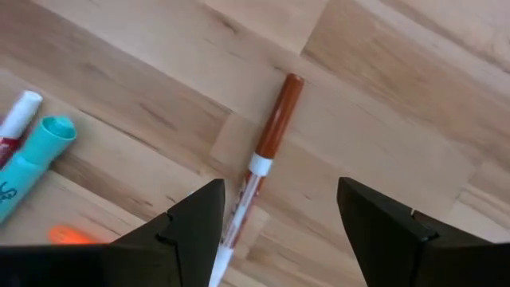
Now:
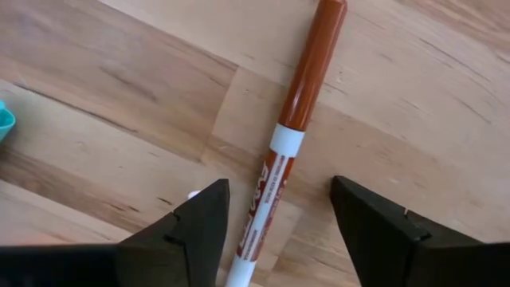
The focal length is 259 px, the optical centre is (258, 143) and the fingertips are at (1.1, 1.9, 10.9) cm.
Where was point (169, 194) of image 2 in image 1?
[174, 194]
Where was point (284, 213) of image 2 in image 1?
[256, 215]
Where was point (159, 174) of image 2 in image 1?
[171, 180]
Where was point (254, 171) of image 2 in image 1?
[237, 183]
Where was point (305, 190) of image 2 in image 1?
[273, 200]
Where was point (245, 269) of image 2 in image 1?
[225, 255]
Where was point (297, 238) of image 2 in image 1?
[265, 235]
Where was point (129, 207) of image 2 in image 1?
[145, 202]
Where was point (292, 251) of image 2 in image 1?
[260, 245]
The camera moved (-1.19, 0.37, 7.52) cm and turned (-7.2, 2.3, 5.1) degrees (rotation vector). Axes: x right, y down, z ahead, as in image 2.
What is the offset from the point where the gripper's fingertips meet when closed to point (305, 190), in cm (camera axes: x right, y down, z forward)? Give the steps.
In image 1: (273, 200)
Lens distortion: small
Without the rotation = (273, 200) rotated by (7.2, -2.3, -5.1) degrees = (266, 166)
Parallax in x = 266 - 305 = -39 px
Pixels from centre = 266 - 258 = 8 px
Depth = (focal length × move right - pixels from centre × move ahead) / parallax = (259 × (-1.19) - 8 × 7.52) / (-39) = (-308.21 - 60.16) / (-39) = -368.37 / (-39) = 9.4 cm
Right of the camera = (x - centre x) × depth / focal length = (305 - 258) × 9.4 / 259 = 1.7 cm
Down from the camera = (y - centre y) × depth / focal length = (190 - 143) × 9.4 / 259 = 1.7 cm
Offset = (right, down, depth) - fingertips = (1.7, 1.7, 9.4) - (1.1, 1.9, 10.9) = (0.6, -0.2, -1.5) cm
Between the fingers? yes
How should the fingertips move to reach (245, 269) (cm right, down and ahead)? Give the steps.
In image 1: (225, 255)
Lens distortion: small
Without the rotation = (225, 255) rotated by (7.2, -2.3, -5.1) degrees = (224, 221)
Parallax in y = 221 - 269 = -48 px
Pixels from centre = 221 - 143 = 78 px
Depth = (focal length × move down - pixels from centre × move ahead) / parallax = (259 × 0.37 - 78 × 7.52) / (-48) = (95.83 - 586.56) / (-48) = -490.73 / (-48) = 10.2 cm
Right of the camera = (x - centre x) × depth / focal length = (245 - 258) × 10.2 / 259 = -0.5 cm
Down from the camera = (y - centre y) × depth / focal length = (269 - 143) × 10.2 / 259 = 5.0 cm
Offset = (right, down, depth) - fingertips = (-0.5, 5.0, 10.2) - (1.1, 1.9, 10.9) = (-1.6, 3.1, -0.7) cm
Between the fingers? no
